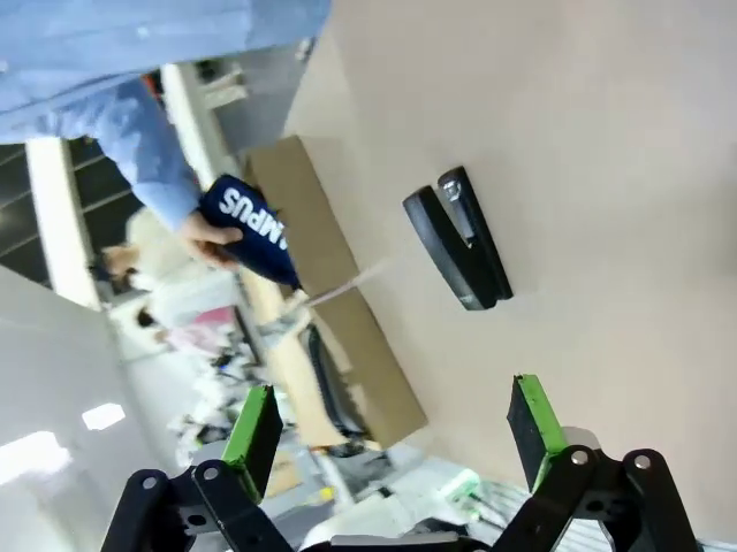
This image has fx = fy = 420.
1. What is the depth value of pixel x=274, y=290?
76.6 cm
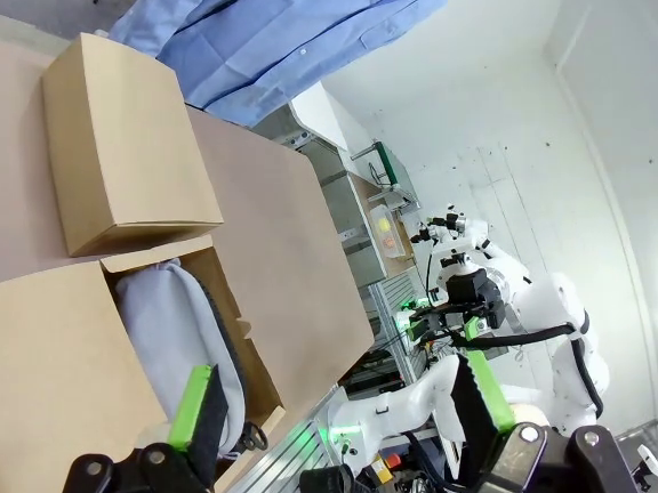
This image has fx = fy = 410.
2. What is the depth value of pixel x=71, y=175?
36.4 cm
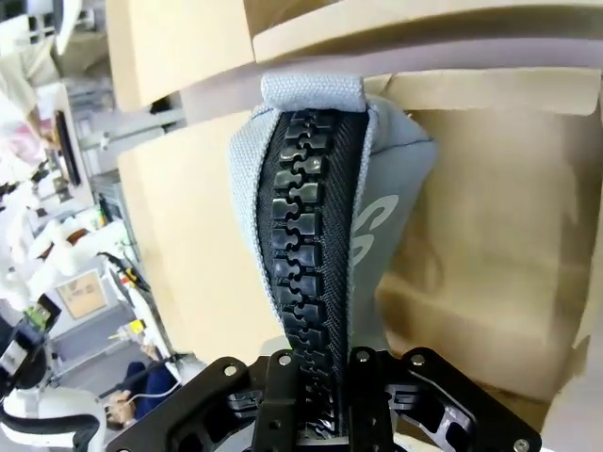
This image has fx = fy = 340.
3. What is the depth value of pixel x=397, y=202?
12.5 cm
